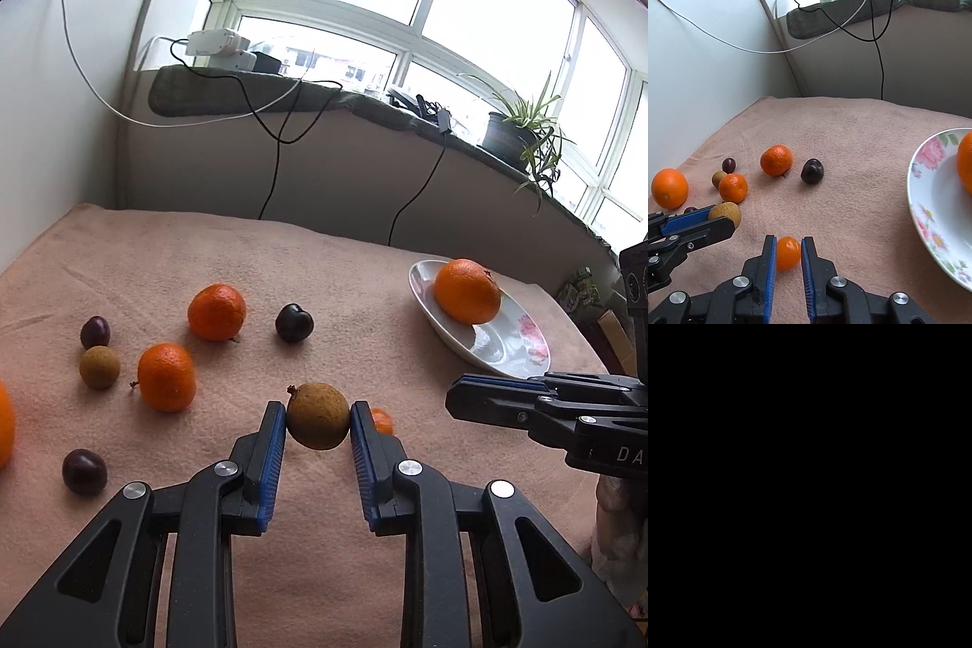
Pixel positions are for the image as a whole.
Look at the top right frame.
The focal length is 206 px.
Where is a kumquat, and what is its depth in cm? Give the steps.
Pixel: (787, 252)
Edge pixels: (789, 235), (789, 270)
Size in pixels = 270 - 235 = 35 px
Actual size: about 2.9 cm
Depth = focal length * actual size / size in pixels = 206 * 2.9 / 35 = 17.1 cm
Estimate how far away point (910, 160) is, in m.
0.19
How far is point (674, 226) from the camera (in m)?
0.16
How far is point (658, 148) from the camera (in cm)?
32.9
